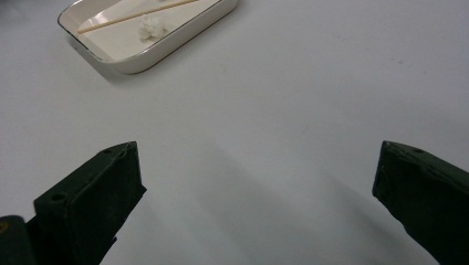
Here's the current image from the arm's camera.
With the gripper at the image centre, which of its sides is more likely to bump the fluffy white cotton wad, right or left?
Left.
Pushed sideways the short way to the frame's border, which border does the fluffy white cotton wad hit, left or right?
Left.
